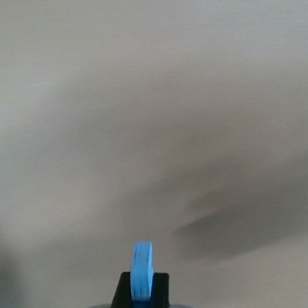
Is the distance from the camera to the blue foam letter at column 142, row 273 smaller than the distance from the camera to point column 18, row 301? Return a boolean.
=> true
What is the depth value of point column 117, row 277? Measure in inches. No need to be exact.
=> Somewhere near 8in.
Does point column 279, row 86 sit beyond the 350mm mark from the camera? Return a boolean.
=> false
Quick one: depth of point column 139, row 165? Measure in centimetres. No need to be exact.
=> That's 17cm.
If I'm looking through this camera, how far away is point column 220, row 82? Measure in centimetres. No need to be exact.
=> 15cm or so.
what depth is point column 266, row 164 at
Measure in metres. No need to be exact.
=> Maybe 0.15m.
